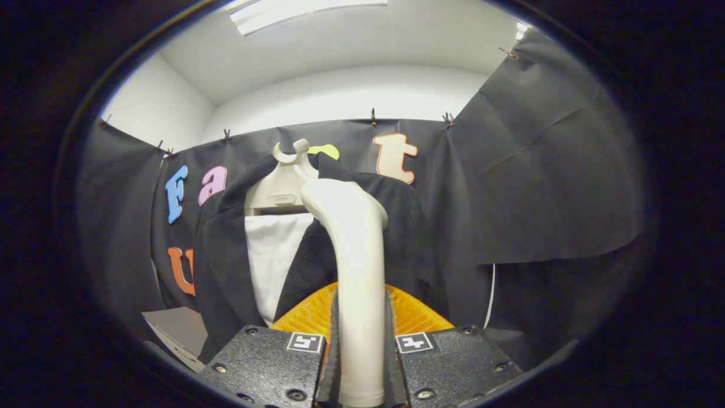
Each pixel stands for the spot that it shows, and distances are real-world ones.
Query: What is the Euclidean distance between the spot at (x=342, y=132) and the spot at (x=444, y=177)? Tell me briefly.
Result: Somewhere around 49.3 cm.
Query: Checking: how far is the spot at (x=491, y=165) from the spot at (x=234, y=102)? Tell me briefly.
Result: Straight line: 179.4 cm.
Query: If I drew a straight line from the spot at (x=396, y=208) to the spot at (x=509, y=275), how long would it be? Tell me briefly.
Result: Just about 63.1 cm.
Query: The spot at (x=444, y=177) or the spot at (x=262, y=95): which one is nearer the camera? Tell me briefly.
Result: Closer: the spot at (x=444, y=177)
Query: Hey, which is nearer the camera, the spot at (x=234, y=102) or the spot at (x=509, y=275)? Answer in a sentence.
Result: That's the spot at (x=509, y=275).
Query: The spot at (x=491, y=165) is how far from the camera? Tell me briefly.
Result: Roughly 53.0 cm from the viewpoint.
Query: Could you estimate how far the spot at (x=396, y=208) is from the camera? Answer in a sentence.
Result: Its depth is about 24.0 cm.
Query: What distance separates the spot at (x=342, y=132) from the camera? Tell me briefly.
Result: 78.6 cm, roughly.
